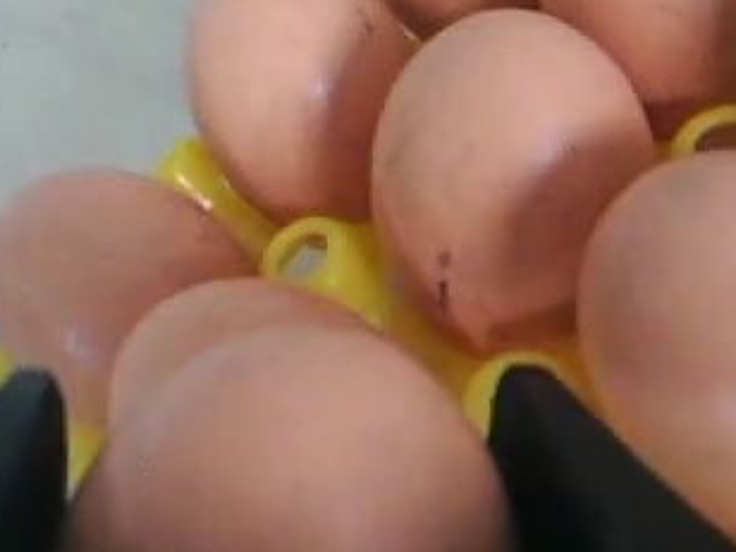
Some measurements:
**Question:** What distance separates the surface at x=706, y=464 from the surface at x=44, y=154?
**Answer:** 9.4 inches.

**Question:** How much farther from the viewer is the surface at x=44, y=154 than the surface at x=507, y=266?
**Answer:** 6.5 inches.

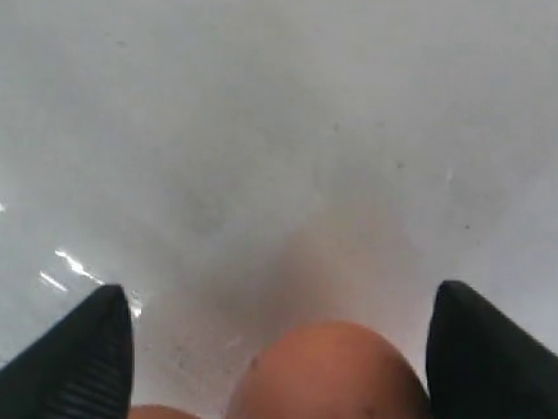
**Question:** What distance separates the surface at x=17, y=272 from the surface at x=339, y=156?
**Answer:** 3.4 inches.

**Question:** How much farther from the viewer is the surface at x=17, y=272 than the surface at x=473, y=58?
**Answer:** 2.0 inches.

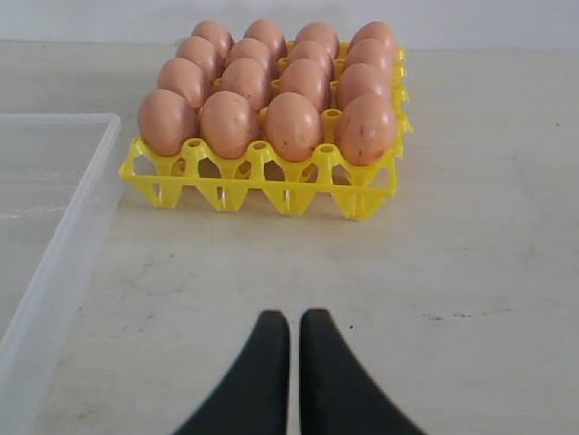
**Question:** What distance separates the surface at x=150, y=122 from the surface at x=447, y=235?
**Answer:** 9.0 inches.

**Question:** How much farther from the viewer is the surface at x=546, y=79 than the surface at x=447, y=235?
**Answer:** 6.9 inches.

